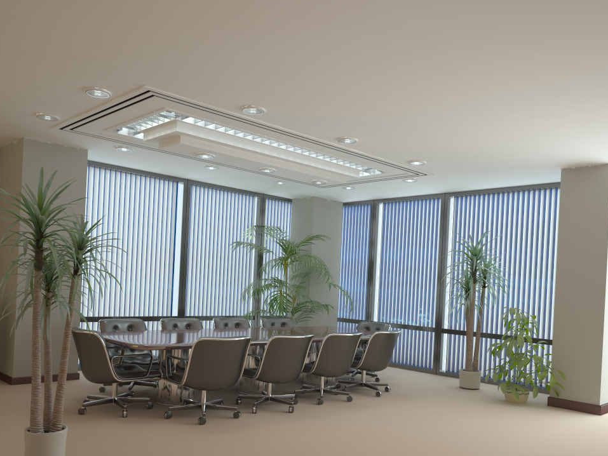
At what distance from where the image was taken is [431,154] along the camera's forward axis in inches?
269

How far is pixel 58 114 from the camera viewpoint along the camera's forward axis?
19.7ft

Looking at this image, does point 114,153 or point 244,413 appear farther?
point 114,153

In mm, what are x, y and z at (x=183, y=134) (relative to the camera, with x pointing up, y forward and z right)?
(985, 6150, -1284)

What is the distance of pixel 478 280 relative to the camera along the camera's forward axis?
8.05 m

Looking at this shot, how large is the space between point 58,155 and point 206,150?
2231 millimetres

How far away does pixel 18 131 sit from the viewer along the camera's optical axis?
6.78m

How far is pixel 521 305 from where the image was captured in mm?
8331

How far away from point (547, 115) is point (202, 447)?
166 inches

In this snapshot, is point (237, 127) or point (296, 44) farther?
point (237, 127)

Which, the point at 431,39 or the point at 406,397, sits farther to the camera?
the point at 406,397

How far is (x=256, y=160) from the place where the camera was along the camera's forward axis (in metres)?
6.89

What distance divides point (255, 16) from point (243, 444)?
3.33 m

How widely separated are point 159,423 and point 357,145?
12.2ft

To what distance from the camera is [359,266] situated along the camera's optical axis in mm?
10749

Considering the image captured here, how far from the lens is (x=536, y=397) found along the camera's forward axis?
7.51 meters

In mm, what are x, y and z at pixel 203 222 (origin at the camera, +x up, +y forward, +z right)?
(84, 9676, -1718)

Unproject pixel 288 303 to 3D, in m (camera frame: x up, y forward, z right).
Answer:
(-1.36, 10.07, -0.28)

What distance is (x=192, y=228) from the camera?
31.3ft

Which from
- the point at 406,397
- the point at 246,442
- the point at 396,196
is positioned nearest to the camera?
the point at 246,442

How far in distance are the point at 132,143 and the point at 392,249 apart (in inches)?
202

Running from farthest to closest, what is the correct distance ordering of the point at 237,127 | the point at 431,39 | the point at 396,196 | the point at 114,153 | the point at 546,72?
the point at 396,196 > the point at 114,153 > the point at 237,127 > the point at 546,72 > the point at 431,39

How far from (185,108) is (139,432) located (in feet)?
10.1
